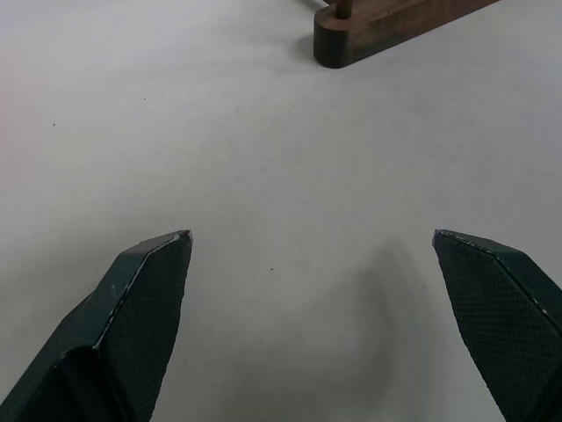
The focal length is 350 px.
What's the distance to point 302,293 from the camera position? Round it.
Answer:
4 inches
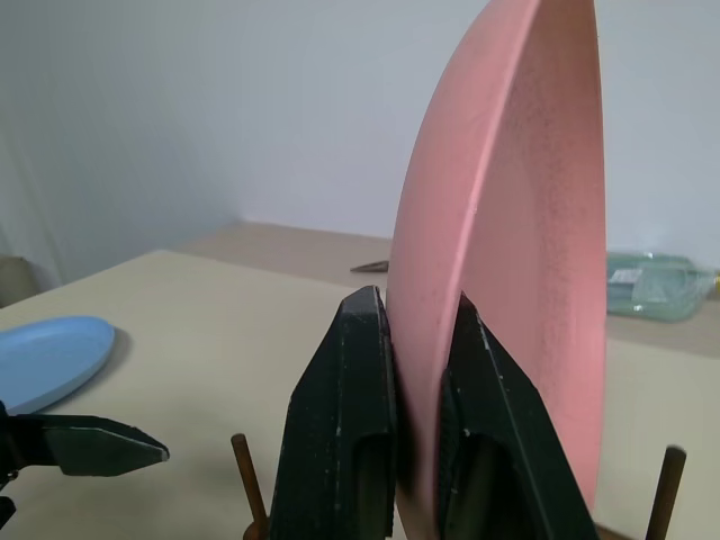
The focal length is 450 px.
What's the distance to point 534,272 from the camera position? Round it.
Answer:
7 inches
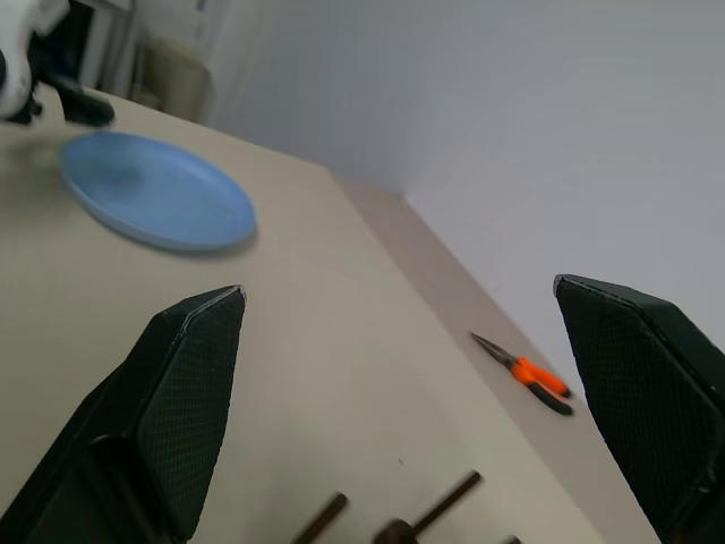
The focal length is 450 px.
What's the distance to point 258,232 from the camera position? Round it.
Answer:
20 inches
